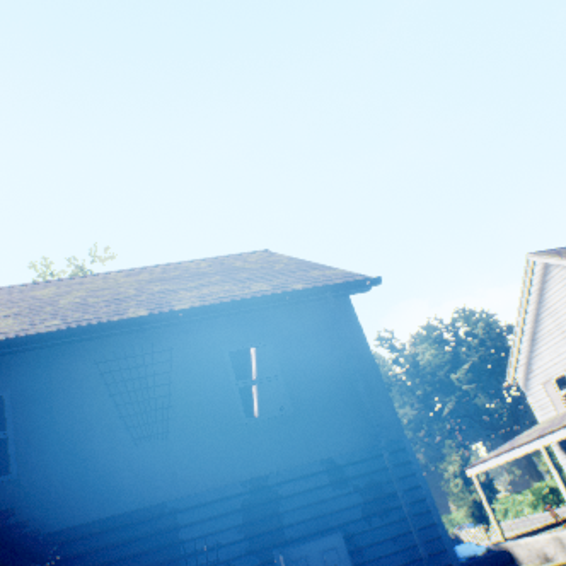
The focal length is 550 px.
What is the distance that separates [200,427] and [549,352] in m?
21.8

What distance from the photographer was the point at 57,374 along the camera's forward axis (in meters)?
9.85

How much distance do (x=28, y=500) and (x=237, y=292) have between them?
18.7ft

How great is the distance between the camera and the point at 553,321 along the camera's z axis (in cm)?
2607

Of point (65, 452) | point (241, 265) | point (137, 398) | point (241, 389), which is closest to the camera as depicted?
point (65, 452)

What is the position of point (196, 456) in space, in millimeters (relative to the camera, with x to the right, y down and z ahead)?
(-1574, 3154, 9680)

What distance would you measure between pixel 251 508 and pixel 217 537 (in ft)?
2.48

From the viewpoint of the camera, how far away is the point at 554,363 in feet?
86.4

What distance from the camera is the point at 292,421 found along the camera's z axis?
10.4 meters

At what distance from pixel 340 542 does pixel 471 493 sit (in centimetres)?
3347

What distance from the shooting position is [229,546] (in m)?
9.04

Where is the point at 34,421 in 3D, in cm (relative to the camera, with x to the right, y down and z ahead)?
(-439, 248, 933)

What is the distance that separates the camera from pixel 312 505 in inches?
382

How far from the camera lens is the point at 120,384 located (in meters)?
10.0

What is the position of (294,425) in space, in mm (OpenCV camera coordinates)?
(188, 2766, 10403)

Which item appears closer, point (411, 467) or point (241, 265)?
point (411, 467)

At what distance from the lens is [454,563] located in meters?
9.76

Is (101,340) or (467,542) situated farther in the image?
(467,542)

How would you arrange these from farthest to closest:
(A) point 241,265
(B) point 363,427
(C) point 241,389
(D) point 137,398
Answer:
1. (C) point 241,389
2. (A) point 241,265
3. (B) point 363,427
4. (D) point 137,398

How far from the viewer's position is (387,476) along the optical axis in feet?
33.9

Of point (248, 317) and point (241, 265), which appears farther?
point (241, 265)

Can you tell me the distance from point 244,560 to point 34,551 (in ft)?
11.6

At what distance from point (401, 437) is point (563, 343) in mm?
18243
